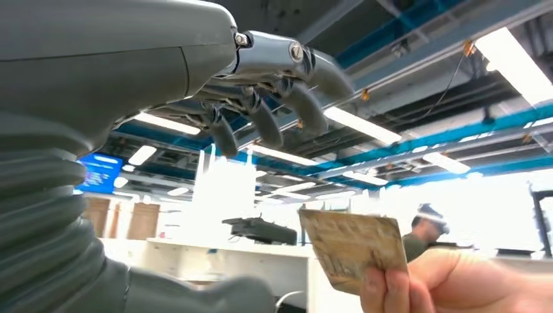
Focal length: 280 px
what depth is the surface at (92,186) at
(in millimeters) 4182 mm
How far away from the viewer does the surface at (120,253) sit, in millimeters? 1278 mm
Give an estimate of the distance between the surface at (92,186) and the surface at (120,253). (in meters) 3.569 m
